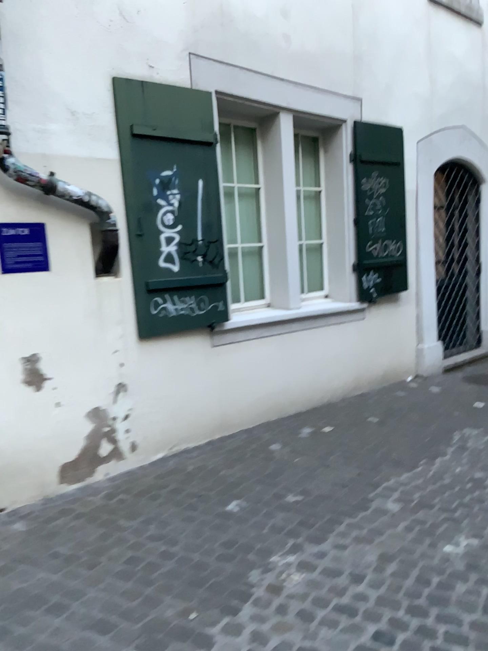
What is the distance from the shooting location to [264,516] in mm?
2855

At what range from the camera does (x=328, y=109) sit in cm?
492

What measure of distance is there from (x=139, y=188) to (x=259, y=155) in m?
1.49

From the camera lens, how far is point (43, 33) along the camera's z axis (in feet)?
10.2

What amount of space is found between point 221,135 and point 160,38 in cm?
107

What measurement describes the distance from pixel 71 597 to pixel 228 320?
2380 mm

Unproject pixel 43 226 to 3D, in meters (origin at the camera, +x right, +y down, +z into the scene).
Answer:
(-1.16, -0.53, 3.15)

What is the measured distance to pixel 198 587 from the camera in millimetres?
2244

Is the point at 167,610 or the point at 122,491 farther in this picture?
the point at 122,491

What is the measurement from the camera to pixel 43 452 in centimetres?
318

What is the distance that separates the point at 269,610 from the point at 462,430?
263cm

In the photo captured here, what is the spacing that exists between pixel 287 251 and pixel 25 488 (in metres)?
2.73

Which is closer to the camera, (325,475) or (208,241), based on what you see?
(325,475)

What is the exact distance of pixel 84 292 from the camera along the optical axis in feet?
11.0

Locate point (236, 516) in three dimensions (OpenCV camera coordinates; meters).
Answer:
(-0.03, 1.04, 2.86)

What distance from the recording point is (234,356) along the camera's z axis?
427 cm

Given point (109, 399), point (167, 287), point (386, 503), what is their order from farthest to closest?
1. point (167, 287)
2. point (109, 399)
3. point (386, 503)

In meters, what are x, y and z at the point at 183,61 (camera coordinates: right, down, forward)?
(-0.42, -1.80, 3.79)

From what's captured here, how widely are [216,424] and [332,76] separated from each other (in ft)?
10.9

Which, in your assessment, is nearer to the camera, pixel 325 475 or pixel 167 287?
pixel 325 475

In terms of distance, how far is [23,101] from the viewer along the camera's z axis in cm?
304

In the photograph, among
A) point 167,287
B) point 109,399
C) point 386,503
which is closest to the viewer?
point 386,503

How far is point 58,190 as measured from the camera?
3090 mm
